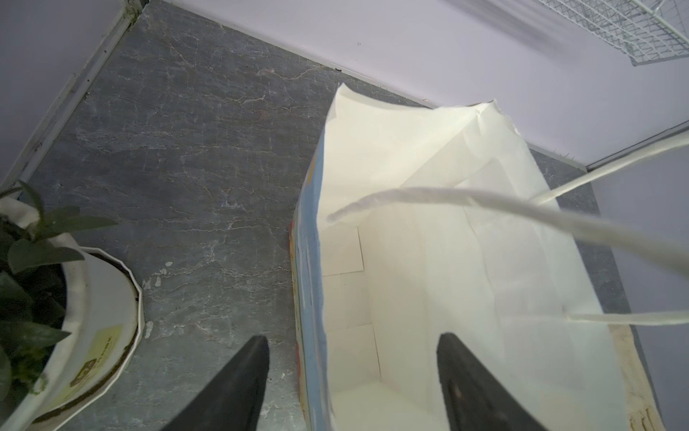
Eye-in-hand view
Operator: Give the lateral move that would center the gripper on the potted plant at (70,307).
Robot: 0.18 m left
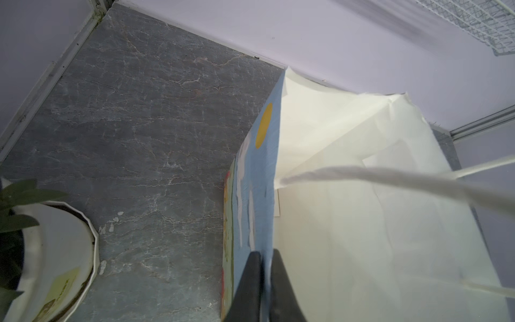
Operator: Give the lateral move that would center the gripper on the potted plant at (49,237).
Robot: 0.19 m left
